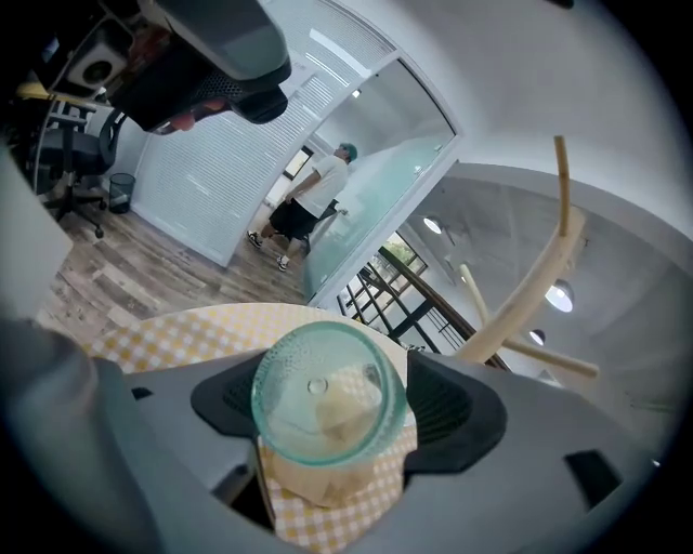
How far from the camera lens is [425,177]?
126.9cm

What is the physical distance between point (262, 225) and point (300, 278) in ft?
4.379

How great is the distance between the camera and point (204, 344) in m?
0.152

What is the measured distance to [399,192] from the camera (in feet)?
4.586

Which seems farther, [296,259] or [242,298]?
[296,259]

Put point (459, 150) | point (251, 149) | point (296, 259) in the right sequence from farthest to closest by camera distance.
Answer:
point (296, 259)
point (459, 150)
point (251, 149)

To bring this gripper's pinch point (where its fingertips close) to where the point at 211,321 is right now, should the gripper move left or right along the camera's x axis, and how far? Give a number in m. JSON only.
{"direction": "left", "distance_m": 0.171}

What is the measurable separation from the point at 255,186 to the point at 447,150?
5.612 feet

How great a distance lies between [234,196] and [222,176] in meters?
0.174

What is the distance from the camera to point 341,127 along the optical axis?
3099mm

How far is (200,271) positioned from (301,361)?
1474 mm

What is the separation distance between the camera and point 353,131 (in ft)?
10.460

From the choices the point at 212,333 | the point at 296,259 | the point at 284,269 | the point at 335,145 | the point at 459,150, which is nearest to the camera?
the point at 212,333

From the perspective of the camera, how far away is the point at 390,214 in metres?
1.387

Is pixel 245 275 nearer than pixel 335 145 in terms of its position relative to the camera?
Yes

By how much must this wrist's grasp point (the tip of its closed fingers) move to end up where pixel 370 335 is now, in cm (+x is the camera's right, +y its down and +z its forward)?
(8.7, 12.8, 34.7)

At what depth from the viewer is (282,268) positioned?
6.574ft

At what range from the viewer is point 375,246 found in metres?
1.499

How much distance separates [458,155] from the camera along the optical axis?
1.195 meters

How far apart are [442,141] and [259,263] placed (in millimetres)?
2329

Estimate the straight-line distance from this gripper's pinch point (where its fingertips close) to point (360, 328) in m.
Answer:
0.357

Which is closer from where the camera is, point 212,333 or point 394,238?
point 212,333

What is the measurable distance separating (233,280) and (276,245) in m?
1.300

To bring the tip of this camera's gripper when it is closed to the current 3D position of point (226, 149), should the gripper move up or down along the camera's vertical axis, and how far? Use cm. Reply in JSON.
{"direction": "up", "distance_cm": 93.4}

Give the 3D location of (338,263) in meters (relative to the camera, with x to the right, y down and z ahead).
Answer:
(-0.050, -0.101, 1.618)

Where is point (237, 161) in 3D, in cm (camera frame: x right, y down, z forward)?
(-75.6, -80.2, 91.6)

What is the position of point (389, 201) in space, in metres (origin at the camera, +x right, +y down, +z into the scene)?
(0.435, -0.682, 1.449)
